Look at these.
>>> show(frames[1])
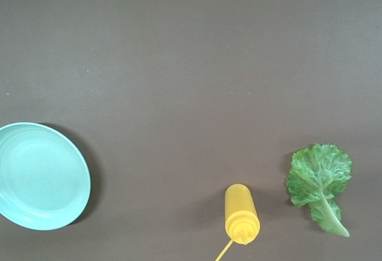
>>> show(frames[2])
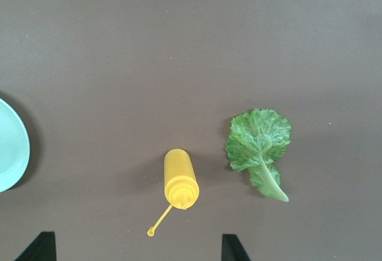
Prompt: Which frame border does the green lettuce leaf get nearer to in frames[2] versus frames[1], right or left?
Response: Left.

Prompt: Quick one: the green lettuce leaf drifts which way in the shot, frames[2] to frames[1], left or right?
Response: Right.

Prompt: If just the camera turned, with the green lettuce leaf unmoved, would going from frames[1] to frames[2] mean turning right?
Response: Yes.

